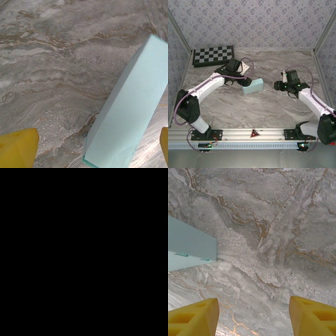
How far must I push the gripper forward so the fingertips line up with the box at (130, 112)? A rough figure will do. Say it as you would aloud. Four centimetres
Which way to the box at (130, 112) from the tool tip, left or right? Right
